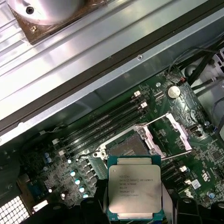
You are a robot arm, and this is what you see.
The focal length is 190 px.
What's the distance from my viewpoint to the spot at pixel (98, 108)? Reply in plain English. By my estimate, the spot at pixel (98, 108) is 0.305 m from the camera.
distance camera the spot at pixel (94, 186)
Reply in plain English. Relative to the camera, the spot at pixel (94, 186) sits at a depth of 0.295 m.
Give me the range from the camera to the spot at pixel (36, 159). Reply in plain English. The z-distance from the camera to the spot at pixel (36, 159) is 0.308 m.
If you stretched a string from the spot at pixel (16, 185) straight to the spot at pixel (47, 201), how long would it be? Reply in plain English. The direct distance between the spot at pixel (16, 185) and the spot at pixel (47, 201) works out to 0.052 m.
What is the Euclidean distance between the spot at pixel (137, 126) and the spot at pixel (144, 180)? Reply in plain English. The segment joining the spot at pixel (137, 126) and the spot at pixel (144, 180) has a length of 0.157 m.
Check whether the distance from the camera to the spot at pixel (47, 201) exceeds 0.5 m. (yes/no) no
